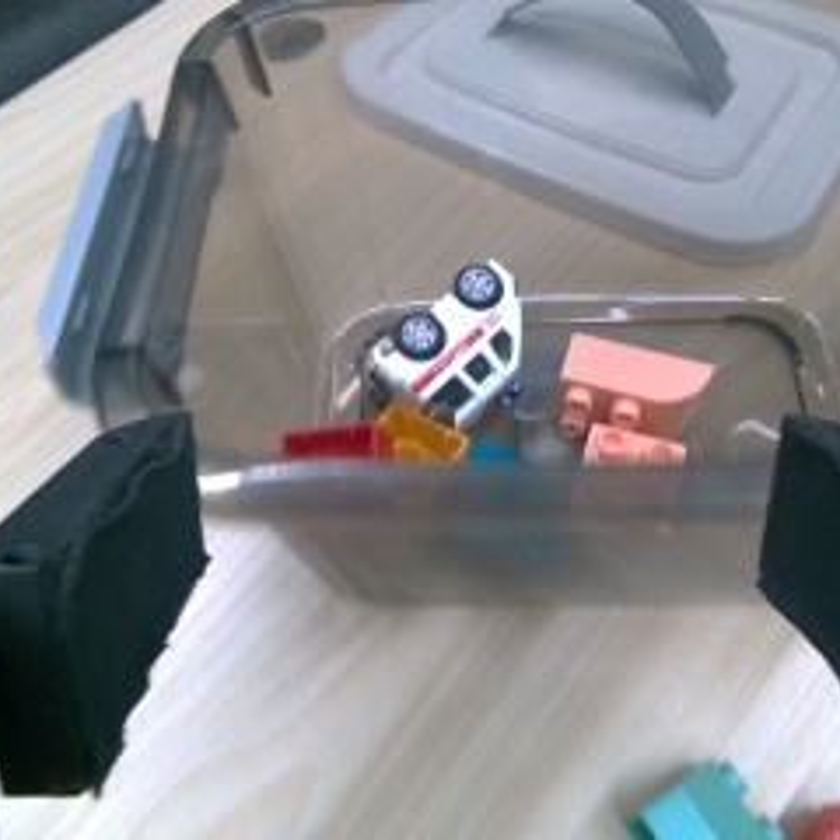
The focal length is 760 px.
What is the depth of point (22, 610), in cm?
6.5
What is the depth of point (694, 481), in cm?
13.4
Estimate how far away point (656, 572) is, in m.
0.22
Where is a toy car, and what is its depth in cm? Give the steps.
Pixel: (439, 362)
Edge pixels: (402, 400), (520, 307)
Size in pixels = √((520 - 402)² + (400 - 307)²) = 150 px
Real size ≈ 5.3 cm
Distance = focal length × real size / size in pixels = 760 × 5.3 / 150 = 26.9 cm
